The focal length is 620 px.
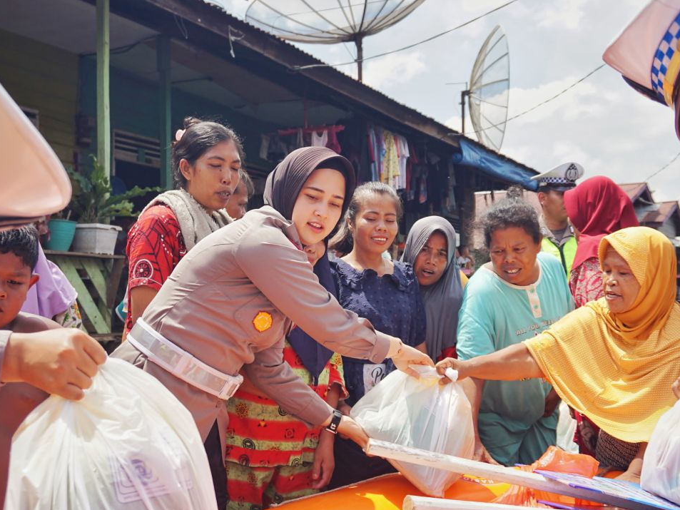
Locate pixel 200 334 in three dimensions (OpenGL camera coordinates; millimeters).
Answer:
(-450, -258, -2023)

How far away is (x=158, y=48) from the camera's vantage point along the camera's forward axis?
6.35m

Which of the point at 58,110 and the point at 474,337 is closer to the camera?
the point at 474,337

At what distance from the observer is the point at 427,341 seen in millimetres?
3479

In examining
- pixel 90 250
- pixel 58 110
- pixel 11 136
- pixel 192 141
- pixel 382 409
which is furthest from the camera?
pixel 58 110

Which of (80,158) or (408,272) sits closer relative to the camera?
(408,272)

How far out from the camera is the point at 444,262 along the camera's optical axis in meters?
3.66

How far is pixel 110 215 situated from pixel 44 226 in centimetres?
103

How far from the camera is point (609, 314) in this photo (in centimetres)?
282

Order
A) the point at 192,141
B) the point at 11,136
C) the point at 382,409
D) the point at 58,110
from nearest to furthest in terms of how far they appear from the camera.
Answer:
the point at 11,136
the point at 382,409
the point at 192,141
the point at 58,110

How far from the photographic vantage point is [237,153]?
10.3 ft

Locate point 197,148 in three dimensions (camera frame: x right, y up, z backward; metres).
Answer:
(-0.68, 0.51, -3.01)

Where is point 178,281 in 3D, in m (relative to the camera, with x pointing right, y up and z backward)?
(-0.54, -0.09, -2.09)

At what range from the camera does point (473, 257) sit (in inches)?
317

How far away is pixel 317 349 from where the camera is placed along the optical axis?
2.73m

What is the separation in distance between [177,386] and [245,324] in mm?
289

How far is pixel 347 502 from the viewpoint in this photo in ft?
7.42

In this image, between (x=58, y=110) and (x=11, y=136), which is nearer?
(x=11, y=136)

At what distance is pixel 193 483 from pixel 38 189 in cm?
70

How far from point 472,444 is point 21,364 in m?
1.84

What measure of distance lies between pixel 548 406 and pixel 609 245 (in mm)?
1011

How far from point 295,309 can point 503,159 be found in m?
9.55

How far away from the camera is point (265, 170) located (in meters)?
9.19
